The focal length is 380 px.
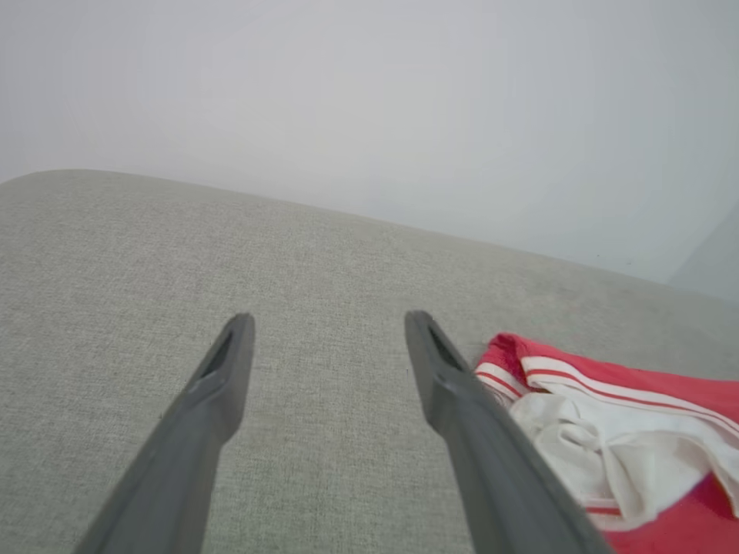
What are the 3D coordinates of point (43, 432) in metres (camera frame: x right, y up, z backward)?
(-0.149, -0.072, -0.158)

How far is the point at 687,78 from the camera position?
546mm

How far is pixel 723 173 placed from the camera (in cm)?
65.2

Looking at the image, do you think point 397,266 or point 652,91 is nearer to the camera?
point 397,266

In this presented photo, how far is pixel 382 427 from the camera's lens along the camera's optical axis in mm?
202

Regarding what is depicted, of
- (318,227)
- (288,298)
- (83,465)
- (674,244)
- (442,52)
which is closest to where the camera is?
(83,465)

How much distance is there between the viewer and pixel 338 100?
1.667 ft

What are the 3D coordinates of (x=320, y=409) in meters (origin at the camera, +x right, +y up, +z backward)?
(-0.026, -0.070, -0.202)

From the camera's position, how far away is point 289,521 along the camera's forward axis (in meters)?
0.161

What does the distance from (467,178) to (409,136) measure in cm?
11.9

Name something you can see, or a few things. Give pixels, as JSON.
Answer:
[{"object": "crumpled white sleeve", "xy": [626, 461]}]

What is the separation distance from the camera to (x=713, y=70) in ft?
1.780

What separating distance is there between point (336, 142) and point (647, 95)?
0.453 metres

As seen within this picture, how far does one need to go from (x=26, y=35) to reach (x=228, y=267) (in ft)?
1.505

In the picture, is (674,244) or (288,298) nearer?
(288,298)

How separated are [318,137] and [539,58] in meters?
0.314

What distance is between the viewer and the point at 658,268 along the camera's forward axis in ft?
2.512

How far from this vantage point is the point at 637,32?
50.0 cm
